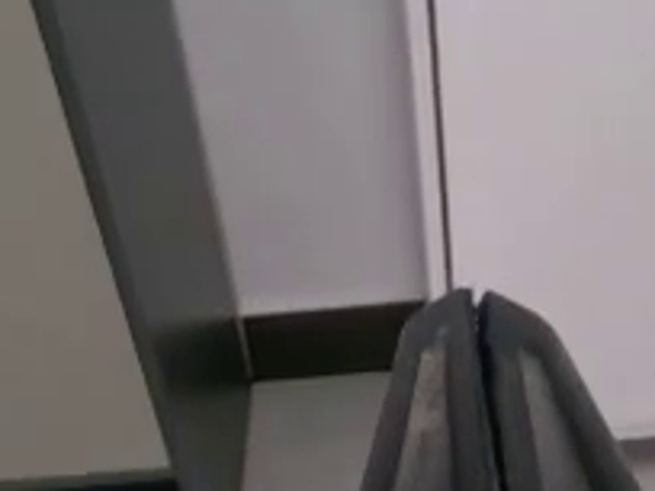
1. i need the depth for pixel (149, 438)
Use cm. Format: JSON
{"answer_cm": 49.0}
2. Is it pixel (476, 20) or pixel (274, 325) that's closer to the camera? Format: JSON
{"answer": "pixel (476, 20)"}
3. Does pixel (306, 319) lie farther from the camera than pixel (59, 197)? Format: JSON
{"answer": true}
4. What distance separates pixel (274, 325) from pixel (59, 197) (cm)? Format: JSON
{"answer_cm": 28.7}
